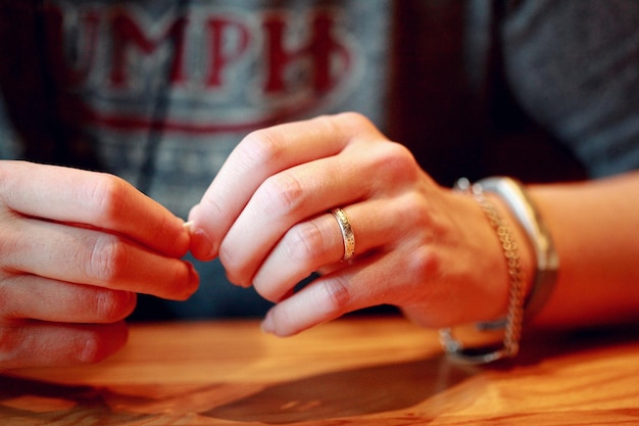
The range from the camera to the gold wedding ring is 12.1 inches.
